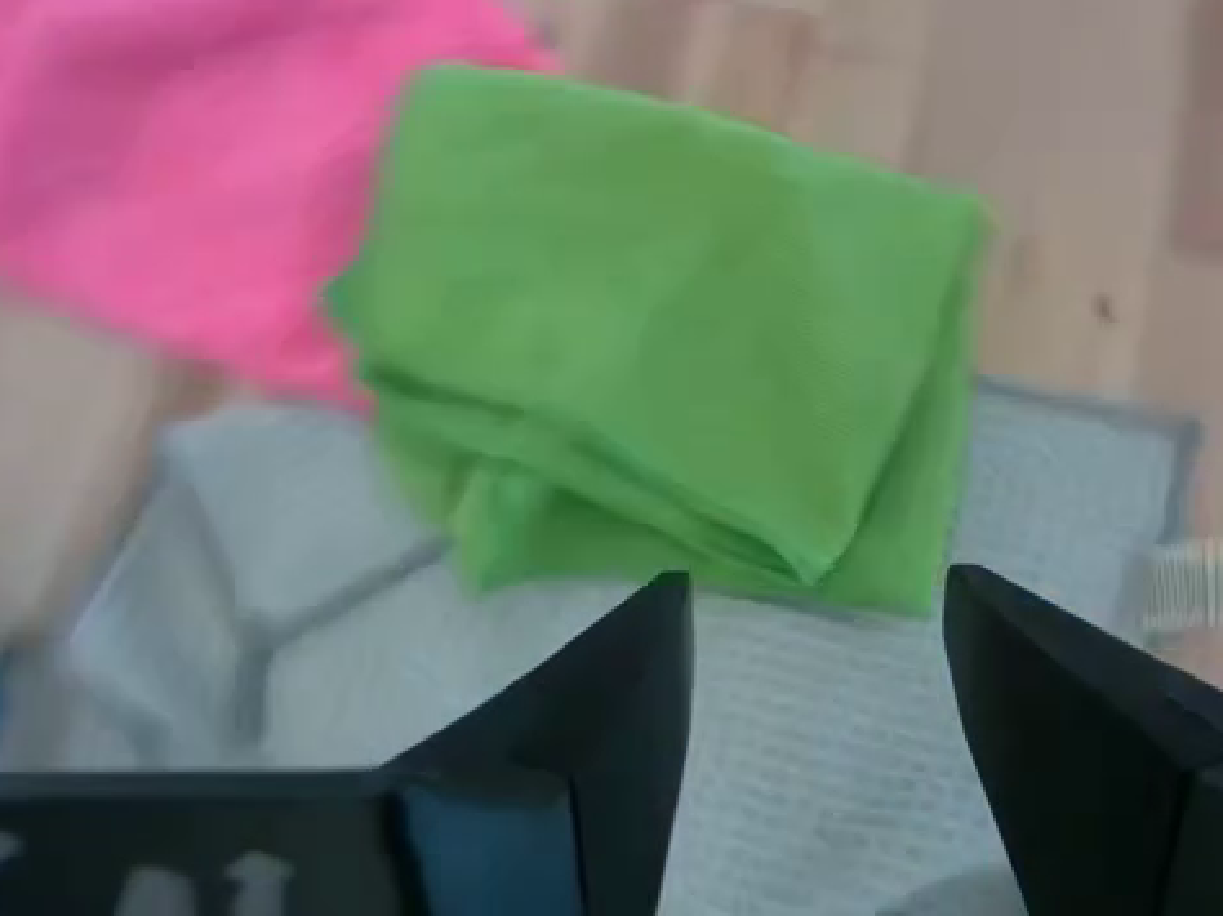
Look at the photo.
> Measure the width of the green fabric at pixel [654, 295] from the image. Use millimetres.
Approximately 208 mm.
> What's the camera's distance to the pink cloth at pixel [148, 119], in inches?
12.2 in.
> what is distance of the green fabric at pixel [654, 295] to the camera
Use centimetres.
It's 27.0 cm away.
